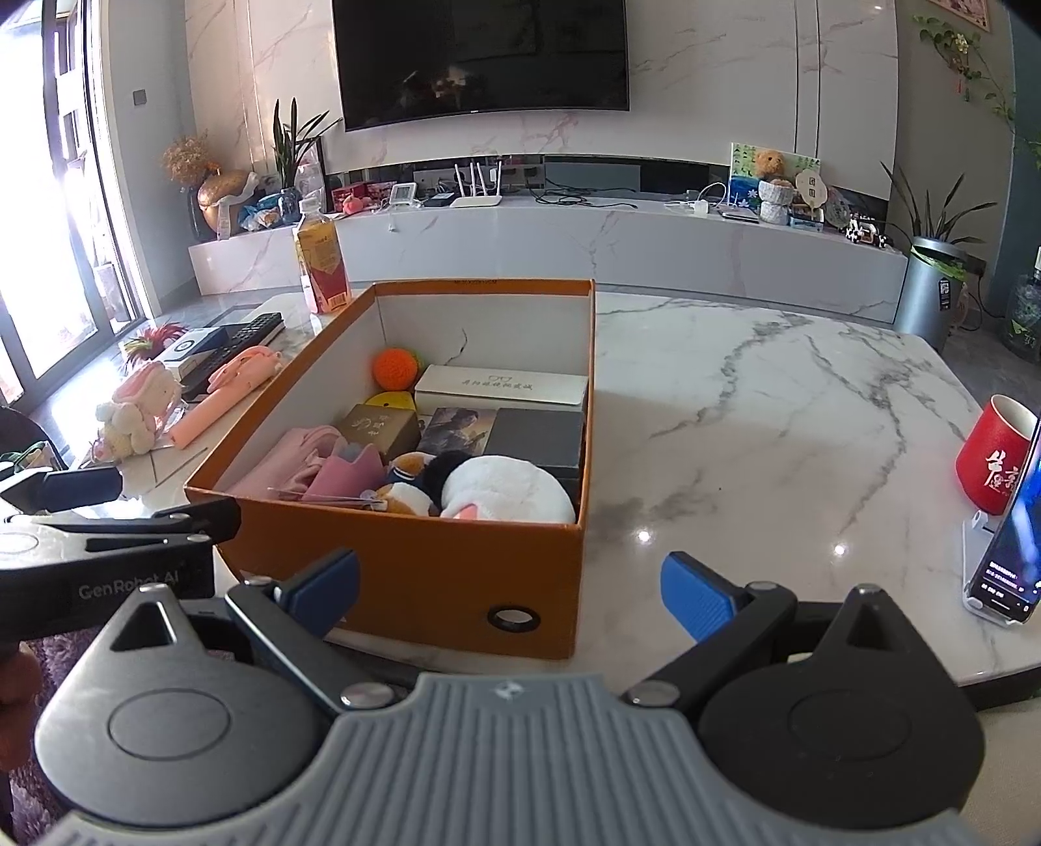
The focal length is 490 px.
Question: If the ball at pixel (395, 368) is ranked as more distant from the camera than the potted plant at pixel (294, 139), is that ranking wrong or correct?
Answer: Wrong.

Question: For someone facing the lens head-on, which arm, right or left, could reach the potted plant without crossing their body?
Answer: Right.

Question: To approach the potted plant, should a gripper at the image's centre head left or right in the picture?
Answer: Left.

